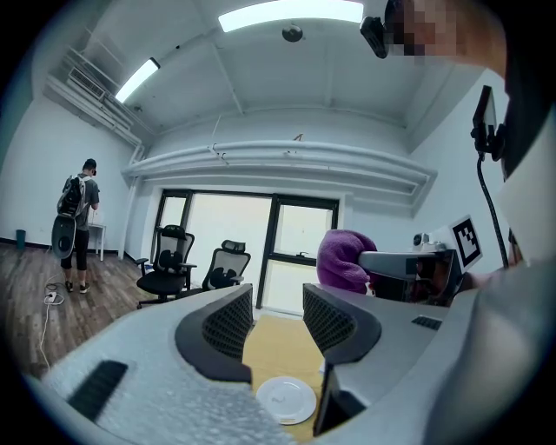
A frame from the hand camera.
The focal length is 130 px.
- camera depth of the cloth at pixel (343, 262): 0.5 feet
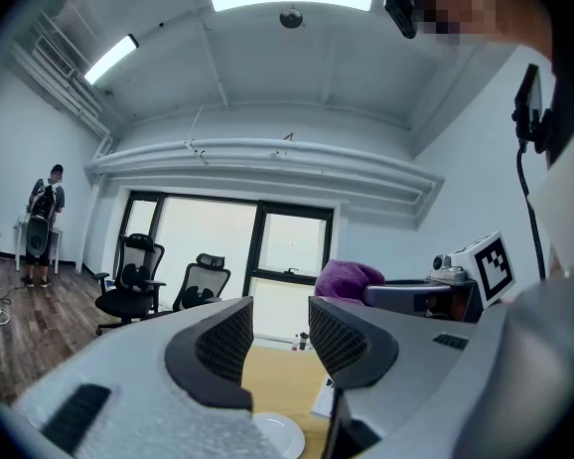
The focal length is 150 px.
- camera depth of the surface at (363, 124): 5.6 feet
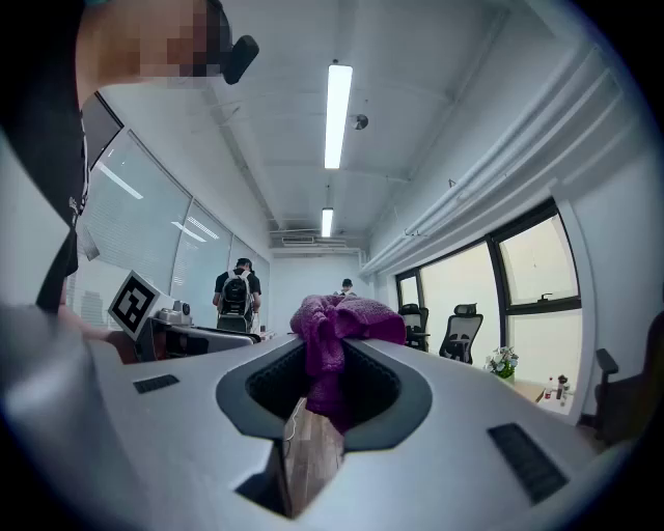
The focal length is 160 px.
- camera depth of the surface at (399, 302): 11.8 feet
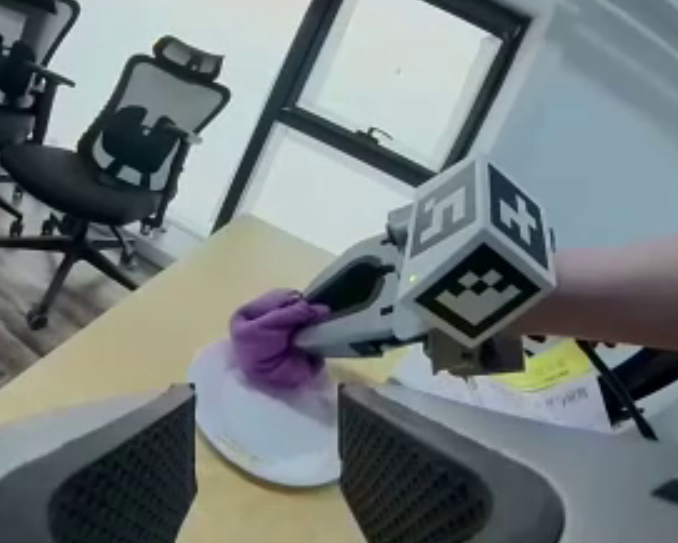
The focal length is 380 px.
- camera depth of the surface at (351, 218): 6.2 feet
